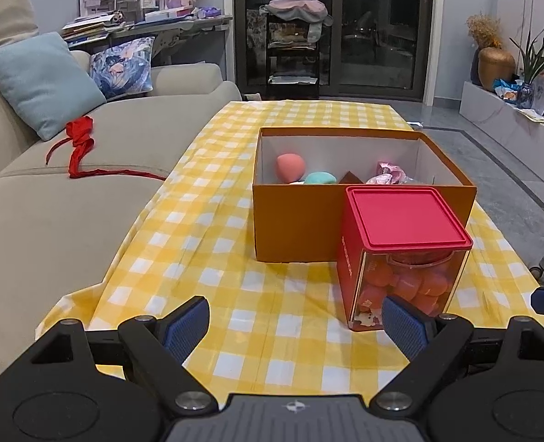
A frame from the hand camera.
I'd like the distance from the camera to the pale blue cushion at [44, 83]. Answer in millimeters. Tell me briefly. Write "n/a" for anything that's not in the picture.
Answer: The depth is 917mm.
Which of the tablecloth at [220, 280] and the spot at pixel [274, 112] is at the greater distance from the camera? Tell me briefly. Write "n/a" for anything that's not in the picture.
Answer: I'd go with the spot at pixel [274, 112].
Is the spot at pixel [213, 262] located more distant from the camera compared to the red ribbon? Write "n/a" for anything that's not in the picture.
Answer: Nope.
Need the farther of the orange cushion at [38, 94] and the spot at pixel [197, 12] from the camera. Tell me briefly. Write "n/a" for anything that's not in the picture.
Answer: n/a
Locate the beige sofa and estimate the distance from the camera (millimeters). Write "n/a" for anything that's not in the picture.
Answer: [19, 225], 531mm
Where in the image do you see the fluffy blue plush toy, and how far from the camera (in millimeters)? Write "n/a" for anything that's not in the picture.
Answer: n/a
